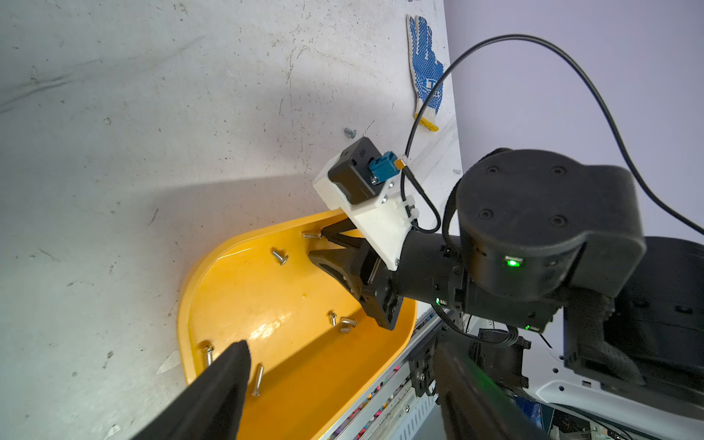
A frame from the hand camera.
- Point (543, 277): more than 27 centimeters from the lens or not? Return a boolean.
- False
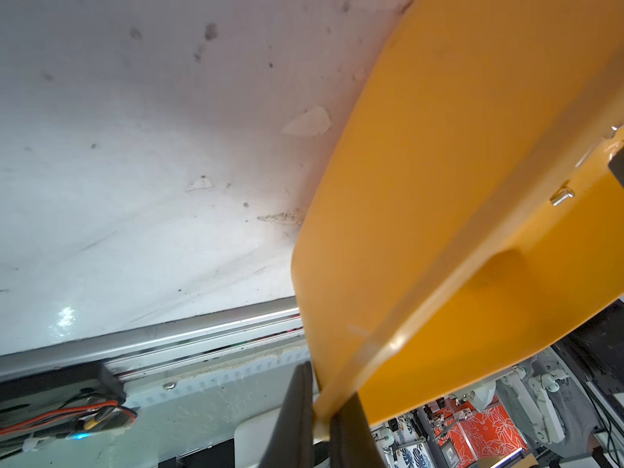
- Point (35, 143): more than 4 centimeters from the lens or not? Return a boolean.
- True
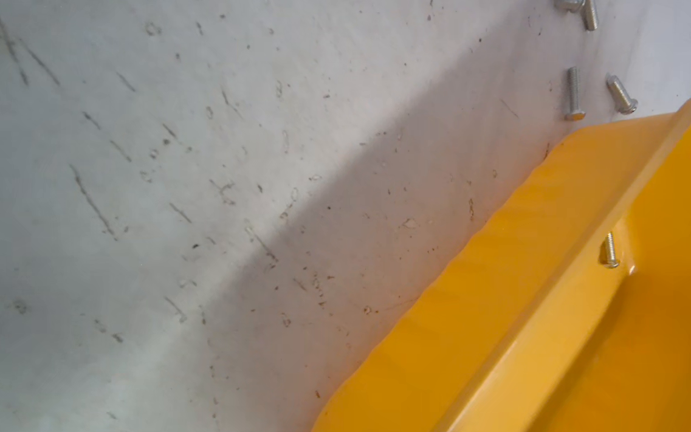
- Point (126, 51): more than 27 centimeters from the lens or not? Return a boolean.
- False
